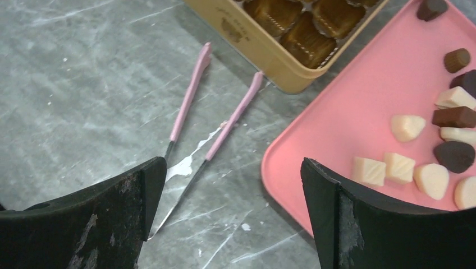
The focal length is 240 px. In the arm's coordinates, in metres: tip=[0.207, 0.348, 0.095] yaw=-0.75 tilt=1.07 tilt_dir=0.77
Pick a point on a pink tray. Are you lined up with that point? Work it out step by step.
Pink tray: pixel (390, 83)
Where the gripper would land, going straight down: (228, 170)
Gap right in the picture ≈ 0.177 m
Gap up in the picture ≈ 0.096 m
Picture right, in the arm's axes = (cos(yaw), sin(yaw)) = (cos(-0.75), sin(-0.75)) = (0.732, -0.682)
Picture up, in the arm's axes = (-sin(yaw), cos(yaw)) = (0.682, 0.732)
Move = gap right × picture right + gap up × picture up = 0.177 × (0.732, -0.682) + 0.096 × (0.682, 0.732) = (0.195, -0.050) m
Target = tip + move = (0.207, 0.348) + (0.195, -0.050) = (0.402, 0.298) m
Length of the move = √(0.195² + (-0.050)²) = 0.201 m
Lined up (within 0.02 m)? 0.201 ≥ 0.02, so no
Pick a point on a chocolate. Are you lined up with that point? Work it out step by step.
Chocolate: pixel (455, 153)
Where the gripper would land, going straight down: (228, 170)
Gap right in the picture ≈ 0.227 m
Gap up in the picture ≈ 0.017 m
Picture right, in the arm's axes = (cos(yaw), sin(yaw)) = (cos(-0.75), sin(-0.75)) = (0.732, -0.682)
Picture up, in the arm's axes = (-sin(yaw), cos(yaw)) = (0.682, 0.732)
Move = gap right × picture right + gap up × picture up = 0.227 × (0.732, -0.682) + 0.017 × (0.682, 0.732) = (0.178, -0.142) m
Target = tip + move = (0.207, 0.348) + (0.178, -0.142) = (0.385, 0.206) m
Length of the move = √(0.178² + (-0.142)²) = 0.228 m
Lined up (within 0.02 m)? 0.228 ≥ 0.02, so no
